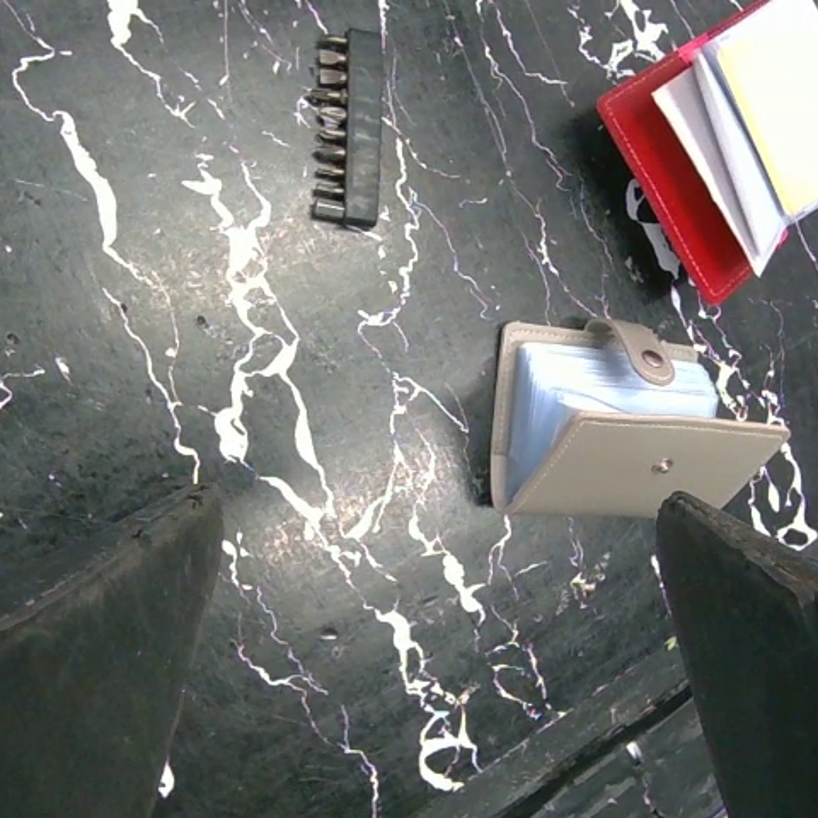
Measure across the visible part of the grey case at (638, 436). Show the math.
Physical span ~ 8.1 cm
Endpoints: (636, 517), (642, 328)
Apparent span = sqrt((642 - 636)**2 + (517 - 328)**2) = 189 px
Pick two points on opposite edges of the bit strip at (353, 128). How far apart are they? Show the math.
Physical span ~ 2.4 cm
Endpoints: (319, 127), (381, 129)
Apparent span = sqrt((381 - 319)**2 + (129 - 127)**2) = 62 px
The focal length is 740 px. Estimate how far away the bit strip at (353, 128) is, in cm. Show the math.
Depth = focal length * physical span / apparent span = 740 * 2.4 / 62 = 28.6 cm
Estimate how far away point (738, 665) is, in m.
0.109
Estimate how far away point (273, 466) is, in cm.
29.1
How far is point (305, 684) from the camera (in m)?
0.299
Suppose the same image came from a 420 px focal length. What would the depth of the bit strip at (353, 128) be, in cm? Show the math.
Depth = focal length * physical span / apparent span = 420 * 2.4 / 62 = 16.3 cm
